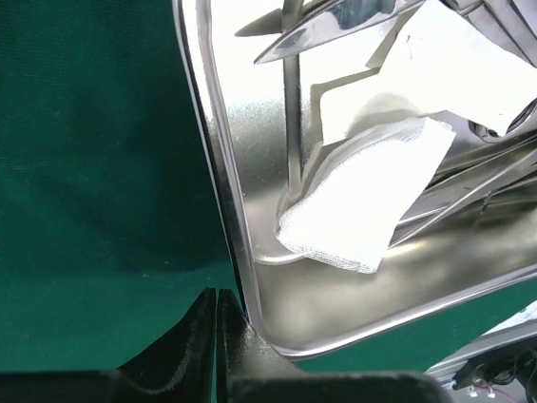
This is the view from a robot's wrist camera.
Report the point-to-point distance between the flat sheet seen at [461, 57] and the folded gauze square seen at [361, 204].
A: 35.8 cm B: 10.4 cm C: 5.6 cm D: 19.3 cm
C

